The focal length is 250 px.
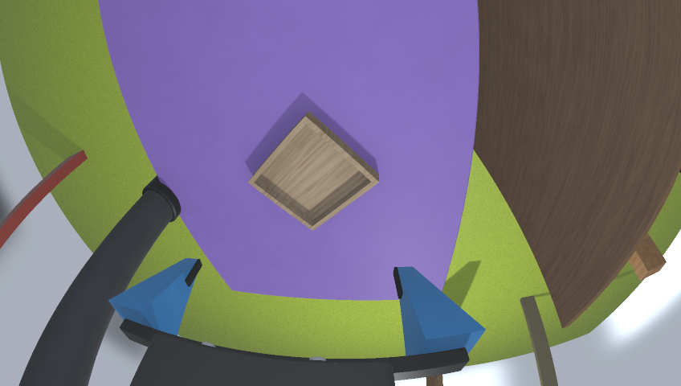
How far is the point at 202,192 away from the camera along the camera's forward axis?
39.0 cm

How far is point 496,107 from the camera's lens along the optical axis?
2.361 ft

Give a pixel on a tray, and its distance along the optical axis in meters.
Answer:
(313, 174), 0.339 meters

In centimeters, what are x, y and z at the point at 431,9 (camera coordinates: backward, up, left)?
(-20.1, 18.8, -9.4)

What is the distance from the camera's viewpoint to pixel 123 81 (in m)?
0.272

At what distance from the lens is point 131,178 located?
1.497 metres

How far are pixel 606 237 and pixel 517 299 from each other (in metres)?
2.250

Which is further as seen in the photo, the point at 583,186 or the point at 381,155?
the point at 583,186

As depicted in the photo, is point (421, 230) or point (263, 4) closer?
point (263, 4)

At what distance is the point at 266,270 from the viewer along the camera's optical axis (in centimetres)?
50.3

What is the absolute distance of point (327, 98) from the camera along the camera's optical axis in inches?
10.91

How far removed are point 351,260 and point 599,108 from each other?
550mm

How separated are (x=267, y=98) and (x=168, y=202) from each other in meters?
0.283

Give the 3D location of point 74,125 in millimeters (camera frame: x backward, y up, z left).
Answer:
(-1239, 578, 2268)

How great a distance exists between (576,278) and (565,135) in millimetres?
303

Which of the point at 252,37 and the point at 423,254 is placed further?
the point at 423,254

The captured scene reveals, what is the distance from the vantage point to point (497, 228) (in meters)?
1.377

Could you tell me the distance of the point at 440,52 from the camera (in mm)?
228
